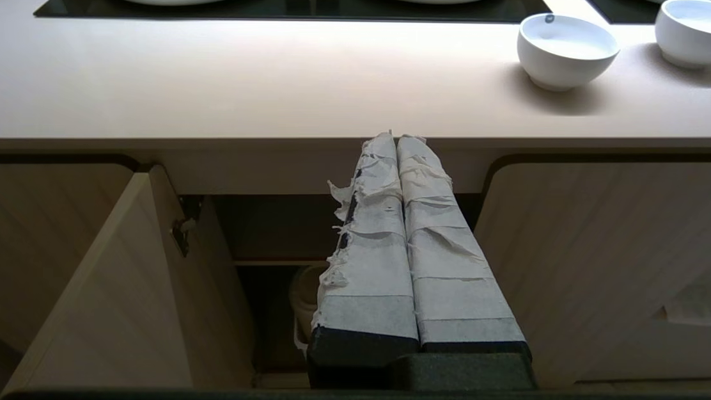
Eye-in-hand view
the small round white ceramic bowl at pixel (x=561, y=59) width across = 4.1 in
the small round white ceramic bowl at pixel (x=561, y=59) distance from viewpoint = 18.1 in
